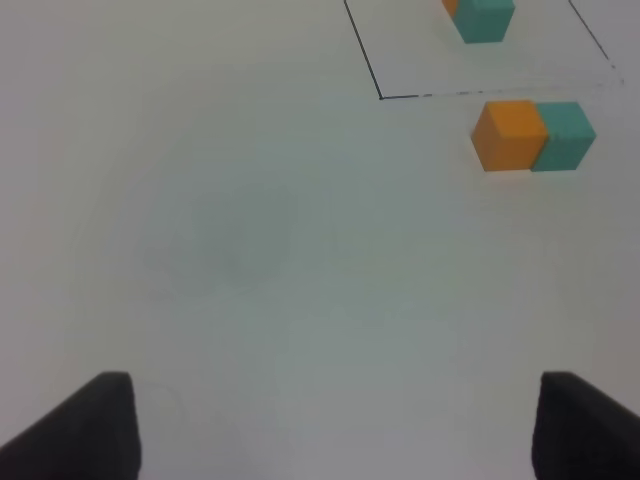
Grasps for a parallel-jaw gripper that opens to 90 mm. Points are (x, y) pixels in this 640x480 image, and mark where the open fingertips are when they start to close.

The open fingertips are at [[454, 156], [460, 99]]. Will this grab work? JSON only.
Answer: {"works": false, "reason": "slips"}

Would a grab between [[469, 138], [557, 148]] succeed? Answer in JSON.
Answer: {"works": false, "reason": "finger_hits_object"}

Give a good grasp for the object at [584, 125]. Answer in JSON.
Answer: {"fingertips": [[476, 117], [558, 177]]}

